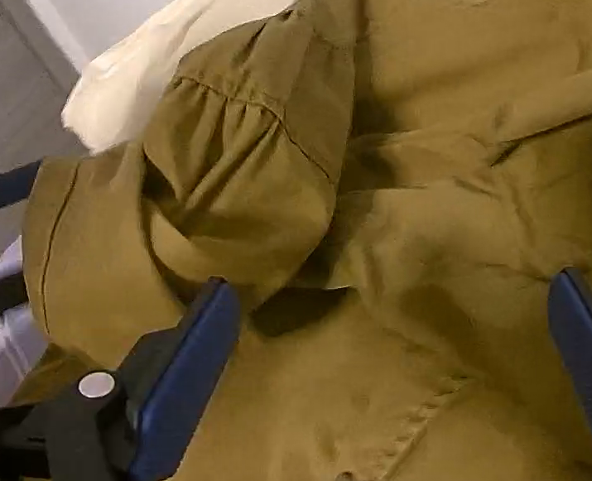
[request] What's the z-distance of pixel (x=117, y=410) from the camera?
1) 76 mm 2) 153 mm
[reply] 1
[request] Can you estimate how far pixel (x=529, y=413) is from pixel (x=382, y=63)?
1) 61 mm 2) 219 mm 3) 94 mm 4) 143 mm
[reply] 2
[request] I wonder if pixel (x=334, y=274) is further away from the camera than pixel (x=382, y=63).
1) Yes 2) No
[reply] 2
[request] Pixel (x=478, y=12) is how far from the camera?
1) 151 mm 2) 282 mm
[reply] 2
[request] What is the true 3D distance from pixel (x=377, y=265) to pixel (x=117, y=410)?
1) 338 mm 2) 159 mm
[reply] 2
[request] Camera distance of pixel (x=377, y=265)?
1) 615 mm 2) 220 mm 3) 310 mm 4) 437 mm
[reply] 2
